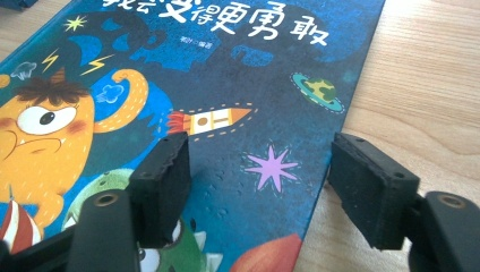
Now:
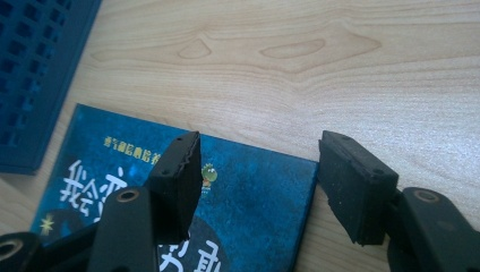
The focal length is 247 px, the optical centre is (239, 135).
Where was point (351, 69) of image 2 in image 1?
out of view
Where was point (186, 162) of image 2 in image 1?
on the gripper
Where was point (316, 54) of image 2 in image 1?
out of view
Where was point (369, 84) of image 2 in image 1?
out of view
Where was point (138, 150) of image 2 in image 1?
out of view
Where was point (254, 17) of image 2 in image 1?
out of view
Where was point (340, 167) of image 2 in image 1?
on the gripper
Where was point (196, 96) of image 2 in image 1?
out of view
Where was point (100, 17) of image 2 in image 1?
out of view
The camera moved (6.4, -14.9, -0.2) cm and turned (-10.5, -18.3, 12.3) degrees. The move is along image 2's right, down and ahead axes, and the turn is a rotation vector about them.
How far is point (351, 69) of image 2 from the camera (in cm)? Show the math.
Match in image 1: out of view, so can't triangulate
Depth by eye ≈ 11.7 cm
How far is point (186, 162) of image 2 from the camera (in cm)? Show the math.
Match in image 1: it moves with the camera, so can't triangulate
Depth by eye ≈ 8.0 cm
